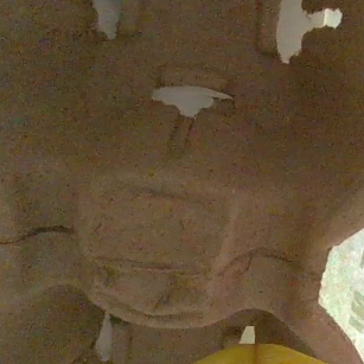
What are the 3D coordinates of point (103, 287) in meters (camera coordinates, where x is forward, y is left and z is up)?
(0.101, 0.016, -0.022)

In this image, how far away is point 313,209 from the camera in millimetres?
92

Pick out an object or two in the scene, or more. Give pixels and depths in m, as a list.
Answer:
- brown pulp cup carrier (177, 146): 0.104 m

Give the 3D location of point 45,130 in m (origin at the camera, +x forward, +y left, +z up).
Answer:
(0.107, 0.029, 0.011)

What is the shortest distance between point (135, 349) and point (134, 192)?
78 mm

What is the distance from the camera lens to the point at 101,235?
98 millimetres

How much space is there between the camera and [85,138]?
109 mm

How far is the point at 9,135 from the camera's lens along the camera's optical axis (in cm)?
10.2

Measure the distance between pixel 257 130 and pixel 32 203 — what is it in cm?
5.3

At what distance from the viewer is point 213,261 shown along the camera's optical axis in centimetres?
9.5

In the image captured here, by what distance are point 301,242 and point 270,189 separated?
1.3 cm

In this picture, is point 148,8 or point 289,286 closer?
point 289,286

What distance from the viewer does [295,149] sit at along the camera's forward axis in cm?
10.2

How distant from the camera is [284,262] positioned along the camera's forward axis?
9.9 cm

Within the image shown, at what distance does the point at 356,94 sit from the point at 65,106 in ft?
0.22

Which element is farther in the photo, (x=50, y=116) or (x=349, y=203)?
(x=50, y=116)

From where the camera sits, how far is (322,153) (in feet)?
0.31
